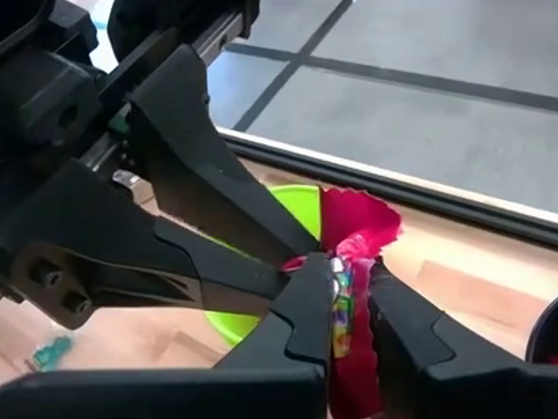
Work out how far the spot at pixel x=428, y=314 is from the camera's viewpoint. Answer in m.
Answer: 0.07 m
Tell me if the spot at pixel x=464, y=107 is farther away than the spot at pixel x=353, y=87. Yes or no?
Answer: no
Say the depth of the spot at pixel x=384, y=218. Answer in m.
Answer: 0.12 m
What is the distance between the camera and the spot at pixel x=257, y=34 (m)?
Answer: 2.37 m
